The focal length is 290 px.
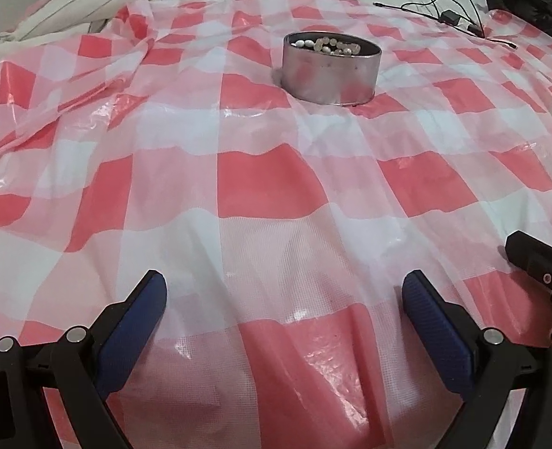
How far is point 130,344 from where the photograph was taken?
8.4 centimetres

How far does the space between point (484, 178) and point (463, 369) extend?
16.3 centimetres

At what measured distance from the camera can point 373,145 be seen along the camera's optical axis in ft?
0.656

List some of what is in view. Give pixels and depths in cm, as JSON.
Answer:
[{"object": "round metal tin", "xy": [330, 76], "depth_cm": 22.7}, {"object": "red-and-white checked plastic sheet", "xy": [284, 186], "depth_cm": 16.3}]

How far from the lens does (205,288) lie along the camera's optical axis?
11.8 cm

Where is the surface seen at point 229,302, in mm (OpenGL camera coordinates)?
(-19, -31, -113)

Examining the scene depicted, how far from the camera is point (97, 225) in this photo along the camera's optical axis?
5.67 inches

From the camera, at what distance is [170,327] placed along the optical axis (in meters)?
0.111

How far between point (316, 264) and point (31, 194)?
0.711ft

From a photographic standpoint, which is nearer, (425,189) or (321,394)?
(321,394)

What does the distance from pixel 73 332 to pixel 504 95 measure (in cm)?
40.6

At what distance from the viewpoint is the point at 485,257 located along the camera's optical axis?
13.0 cm

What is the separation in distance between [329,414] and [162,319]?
76 mm

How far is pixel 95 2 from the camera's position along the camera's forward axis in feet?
1.352

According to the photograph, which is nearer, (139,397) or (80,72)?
(139,397)

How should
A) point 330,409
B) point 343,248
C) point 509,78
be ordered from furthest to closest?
point 509,78
point 343,248
point 330,409

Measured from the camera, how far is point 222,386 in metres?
0.098

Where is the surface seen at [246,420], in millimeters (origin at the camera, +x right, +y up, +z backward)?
(-11, -73, -90)
